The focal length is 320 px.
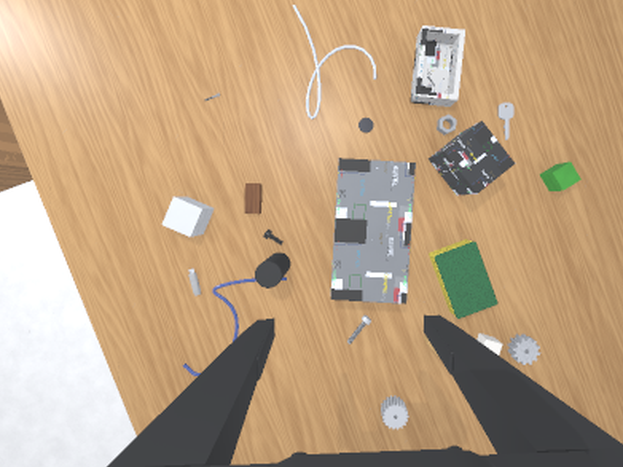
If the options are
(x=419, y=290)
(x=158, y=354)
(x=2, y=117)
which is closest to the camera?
(x=419, y=290)

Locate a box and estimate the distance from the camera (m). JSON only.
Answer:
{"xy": [372, 230], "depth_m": 0.435}

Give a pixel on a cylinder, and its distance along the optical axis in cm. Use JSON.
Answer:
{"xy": [273, 270], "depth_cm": 43.7}

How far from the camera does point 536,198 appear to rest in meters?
0.472

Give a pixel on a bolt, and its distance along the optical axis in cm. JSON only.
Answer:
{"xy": [359, 329], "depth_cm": 50.7}

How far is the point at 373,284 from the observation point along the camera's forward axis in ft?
1.449

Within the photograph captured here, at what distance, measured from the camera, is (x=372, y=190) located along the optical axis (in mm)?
429

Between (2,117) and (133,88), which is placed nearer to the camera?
(133,88)

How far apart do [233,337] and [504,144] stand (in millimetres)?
535

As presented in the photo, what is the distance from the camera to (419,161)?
483 millimetres

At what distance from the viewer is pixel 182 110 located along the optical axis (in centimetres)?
51.0

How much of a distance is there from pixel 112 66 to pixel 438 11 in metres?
0.521

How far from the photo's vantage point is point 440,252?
469mm

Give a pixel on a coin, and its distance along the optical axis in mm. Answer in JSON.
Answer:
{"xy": [365, 125], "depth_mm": 484}

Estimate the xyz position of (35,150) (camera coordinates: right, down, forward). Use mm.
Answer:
(-430, -132, 537)

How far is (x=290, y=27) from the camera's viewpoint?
0.482 meters

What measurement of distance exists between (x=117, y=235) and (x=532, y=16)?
2.449 feet

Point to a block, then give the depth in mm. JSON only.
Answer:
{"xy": [252, 198], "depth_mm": 501}

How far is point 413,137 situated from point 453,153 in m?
0.093

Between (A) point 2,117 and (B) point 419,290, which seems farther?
(A) point 2,117

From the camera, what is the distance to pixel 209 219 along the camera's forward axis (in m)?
0.521

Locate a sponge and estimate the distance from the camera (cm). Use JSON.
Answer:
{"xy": [462, 278], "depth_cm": 46.1}

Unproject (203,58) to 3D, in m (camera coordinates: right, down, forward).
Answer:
(-0.167, -0.276, 0.499)
